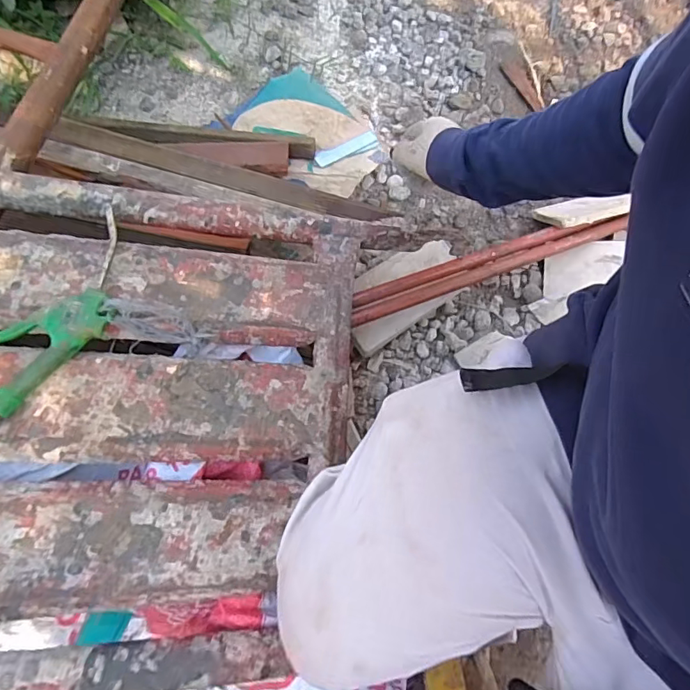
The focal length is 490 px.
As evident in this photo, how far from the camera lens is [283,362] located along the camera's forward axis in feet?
1.978

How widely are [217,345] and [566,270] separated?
21.33 inches

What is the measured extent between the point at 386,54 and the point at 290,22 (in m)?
0.198

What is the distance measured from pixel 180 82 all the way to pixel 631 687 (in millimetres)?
1021

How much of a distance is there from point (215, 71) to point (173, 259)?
0.511 metres

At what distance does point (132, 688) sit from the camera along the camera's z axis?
0.483 meters

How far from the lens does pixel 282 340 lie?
579 millimetres

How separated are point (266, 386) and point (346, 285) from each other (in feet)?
0.501

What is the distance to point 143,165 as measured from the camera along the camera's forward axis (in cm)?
73.3

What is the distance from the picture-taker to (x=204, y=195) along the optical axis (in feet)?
2.303

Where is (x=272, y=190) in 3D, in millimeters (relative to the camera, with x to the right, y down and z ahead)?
(-105, -230, 708)

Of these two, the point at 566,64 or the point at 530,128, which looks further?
the point at 566,64

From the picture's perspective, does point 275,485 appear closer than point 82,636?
Yes

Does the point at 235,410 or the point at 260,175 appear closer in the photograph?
the point at 235,410

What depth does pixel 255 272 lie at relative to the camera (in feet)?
1.895

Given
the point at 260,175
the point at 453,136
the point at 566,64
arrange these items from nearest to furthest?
the point at 453,136 < the point at 260,175 < the point at 566,64

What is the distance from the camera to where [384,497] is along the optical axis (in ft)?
1.339

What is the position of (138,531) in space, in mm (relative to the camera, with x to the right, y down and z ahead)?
(-190, 168, 503)

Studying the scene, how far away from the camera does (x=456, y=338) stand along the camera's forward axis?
0.769 metres

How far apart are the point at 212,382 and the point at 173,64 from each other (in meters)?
0.672

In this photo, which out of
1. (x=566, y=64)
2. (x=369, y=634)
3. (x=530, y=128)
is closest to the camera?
(x=369, y=634)

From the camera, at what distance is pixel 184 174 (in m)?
0.727

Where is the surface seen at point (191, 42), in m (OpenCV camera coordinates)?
(-0.288, -0.571, 0.880)
